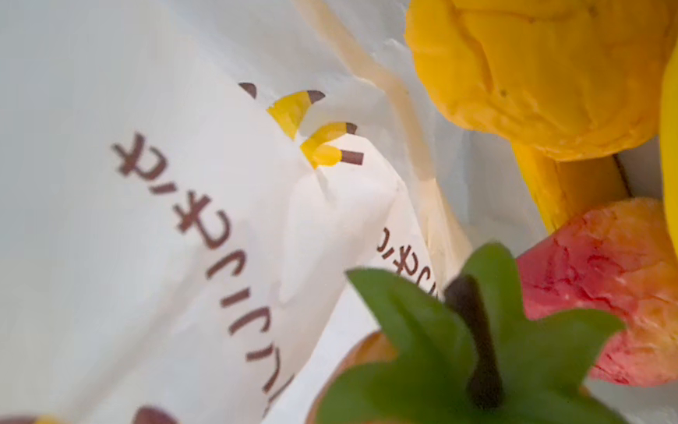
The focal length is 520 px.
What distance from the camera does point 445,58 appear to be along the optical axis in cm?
10.8

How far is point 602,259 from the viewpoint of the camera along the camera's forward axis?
0.134 metres

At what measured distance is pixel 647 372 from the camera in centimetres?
13.4

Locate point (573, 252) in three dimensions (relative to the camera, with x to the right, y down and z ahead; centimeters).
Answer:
(6.8, 1.1, 14.3)

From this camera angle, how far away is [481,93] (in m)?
0.107

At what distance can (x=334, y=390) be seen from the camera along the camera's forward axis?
72 millimetres

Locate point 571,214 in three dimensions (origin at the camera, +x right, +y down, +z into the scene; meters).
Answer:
(0.074, 0.001, 0.154)

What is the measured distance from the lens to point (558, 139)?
10.7 cm

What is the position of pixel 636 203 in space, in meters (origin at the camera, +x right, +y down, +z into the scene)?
(0.086, -0.002, 0.138)

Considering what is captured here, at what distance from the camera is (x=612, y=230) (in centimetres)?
13.5

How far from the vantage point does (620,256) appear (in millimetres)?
131

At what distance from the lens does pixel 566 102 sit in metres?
0.101
